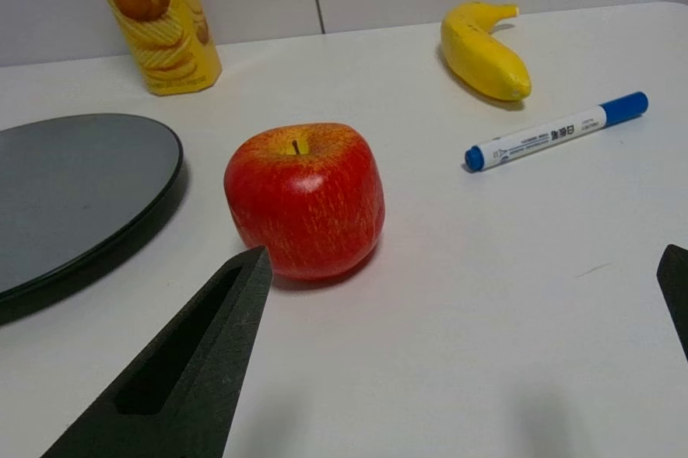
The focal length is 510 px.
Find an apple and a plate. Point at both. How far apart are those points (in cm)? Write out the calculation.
Apple: pixel (305, 198), depth ~ 22.4 cm
Plate: pixel (26, 207), depth ~ 31.8 cm
Offset in the image plane ~ 19.9 cm
Depth offset = 31.8 - 22.4 = 9.4 cm
Total distance = sqrt(offset in the image plane**2 + depth offset**2) = sqrt(19.9**2 + 9.4**2) = 22.0 cm
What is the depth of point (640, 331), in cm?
22.6
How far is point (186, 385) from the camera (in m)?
0.083
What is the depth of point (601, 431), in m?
0.194
